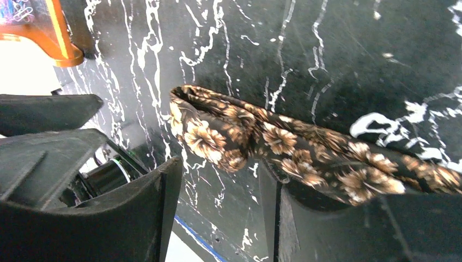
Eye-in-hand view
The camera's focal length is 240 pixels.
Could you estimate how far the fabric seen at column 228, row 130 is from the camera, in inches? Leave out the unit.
5.8
